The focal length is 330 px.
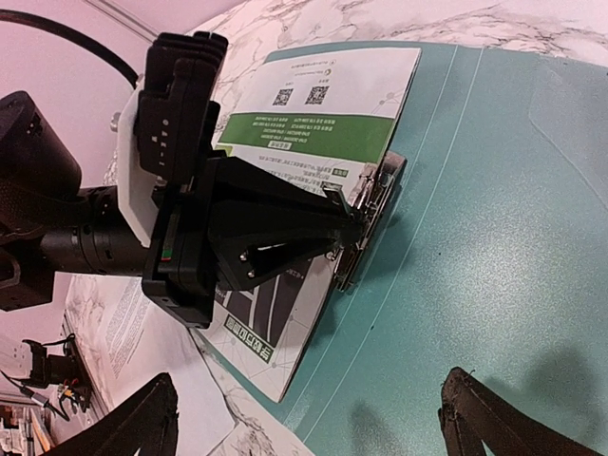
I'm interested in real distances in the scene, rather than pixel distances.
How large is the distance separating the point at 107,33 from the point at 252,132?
0.630m

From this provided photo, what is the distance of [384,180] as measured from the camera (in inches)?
8.25

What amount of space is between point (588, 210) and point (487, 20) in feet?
0.554

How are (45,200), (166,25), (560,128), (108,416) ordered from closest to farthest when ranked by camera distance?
(108,416) → (45,200) → (560,128) → (166,25)

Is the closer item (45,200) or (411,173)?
(45,200)

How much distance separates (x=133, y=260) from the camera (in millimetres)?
158

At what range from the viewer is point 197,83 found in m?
0.084

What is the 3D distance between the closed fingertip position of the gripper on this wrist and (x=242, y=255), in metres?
0.079

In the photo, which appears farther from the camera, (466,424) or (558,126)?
(558,126)

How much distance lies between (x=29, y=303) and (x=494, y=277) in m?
0.290

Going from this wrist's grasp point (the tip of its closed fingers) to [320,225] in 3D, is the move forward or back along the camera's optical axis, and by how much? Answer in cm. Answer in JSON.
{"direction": "forward", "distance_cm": 6.3}

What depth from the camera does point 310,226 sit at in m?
0.155

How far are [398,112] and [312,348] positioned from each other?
176mm

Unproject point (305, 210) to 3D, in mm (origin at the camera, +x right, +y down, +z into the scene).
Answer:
(0, -8, 165)

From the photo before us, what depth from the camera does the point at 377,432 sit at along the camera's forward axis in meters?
0.161

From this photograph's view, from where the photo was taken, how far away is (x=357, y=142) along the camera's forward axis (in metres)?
0.232

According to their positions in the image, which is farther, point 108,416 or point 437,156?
point 437,156

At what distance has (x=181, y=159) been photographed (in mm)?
105

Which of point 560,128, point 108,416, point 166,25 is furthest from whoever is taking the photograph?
point 166,25

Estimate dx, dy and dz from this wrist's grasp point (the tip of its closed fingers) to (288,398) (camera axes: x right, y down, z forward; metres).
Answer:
(-0.013, 0.067, 0.111)

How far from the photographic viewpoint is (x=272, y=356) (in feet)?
0.716

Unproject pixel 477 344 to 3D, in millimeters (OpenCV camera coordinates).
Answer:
(90, 62, 147)

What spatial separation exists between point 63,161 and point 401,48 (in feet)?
0.845

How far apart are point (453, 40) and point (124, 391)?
0.522 meters

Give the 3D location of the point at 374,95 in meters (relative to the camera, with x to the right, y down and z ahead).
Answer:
(0.054, -0.104, 0.239)

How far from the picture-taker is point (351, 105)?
248 mm

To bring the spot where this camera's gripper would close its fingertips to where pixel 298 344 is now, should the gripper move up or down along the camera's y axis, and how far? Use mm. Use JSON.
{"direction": "down", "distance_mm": 26}
